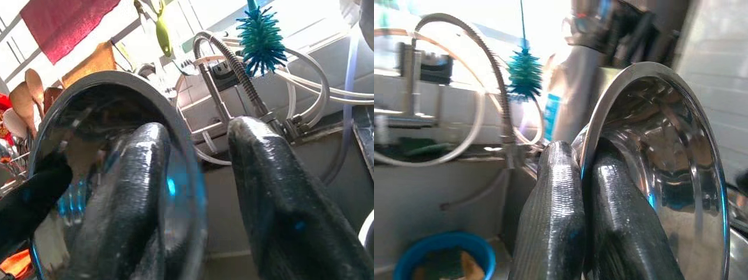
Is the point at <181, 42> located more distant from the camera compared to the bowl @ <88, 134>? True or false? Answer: true
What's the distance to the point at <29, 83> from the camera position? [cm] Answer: 72.2 centimeters
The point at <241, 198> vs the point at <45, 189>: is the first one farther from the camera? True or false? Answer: false
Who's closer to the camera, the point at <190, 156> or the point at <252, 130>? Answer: the point at <252, 130>
